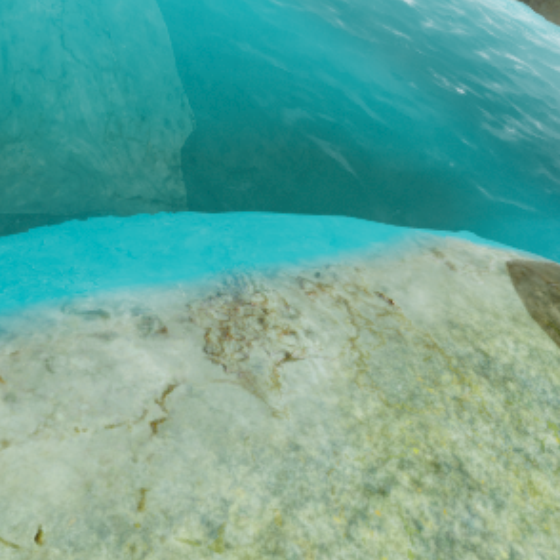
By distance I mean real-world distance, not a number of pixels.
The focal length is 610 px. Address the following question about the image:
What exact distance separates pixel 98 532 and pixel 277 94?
15112 millimetres

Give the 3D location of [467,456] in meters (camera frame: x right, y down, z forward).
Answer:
(1.77, 1.65, 5.80)

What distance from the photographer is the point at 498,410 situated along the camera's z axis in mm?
6387

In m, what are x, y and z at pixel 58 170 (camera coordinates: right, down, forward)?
(-4.81, -2.39, 13.13)

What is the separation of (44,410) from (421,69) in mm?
17567

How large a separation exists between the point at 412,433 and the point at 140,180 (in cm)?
1057

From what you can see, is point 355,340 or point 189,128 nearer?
point 355,340

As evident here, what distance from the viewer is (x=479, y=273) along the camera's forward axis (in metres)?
8.24

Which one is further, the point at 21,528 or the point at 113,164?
the point at 113,164

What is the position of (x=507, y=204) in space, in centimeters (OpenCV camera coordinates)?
(698, -234, 1867)

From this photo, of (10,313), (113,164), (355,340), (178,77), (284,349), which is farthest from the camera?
(178,77)

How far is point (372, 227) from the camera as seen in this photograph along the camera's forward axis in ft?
28.3

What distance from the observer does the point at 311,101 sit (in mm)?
17897

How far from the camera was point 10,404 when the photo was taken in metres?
4.53

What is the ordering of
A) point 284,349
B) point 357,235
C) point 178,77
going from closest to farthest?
point 284,349, point 357,235, point 178,77

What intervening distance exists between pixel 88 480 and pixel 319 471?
183cm

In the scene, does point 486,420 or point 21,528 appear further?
point 486,420

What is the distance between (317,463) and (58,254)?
11.7 feet

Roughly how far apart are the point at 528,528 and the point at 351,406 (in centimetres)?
189

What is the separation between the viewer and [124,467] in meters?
4.46

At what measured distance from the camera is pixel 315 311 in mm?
6531

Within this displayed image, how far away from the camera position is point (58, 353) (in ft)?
16.6

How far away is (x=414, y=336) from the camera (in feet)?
22.2
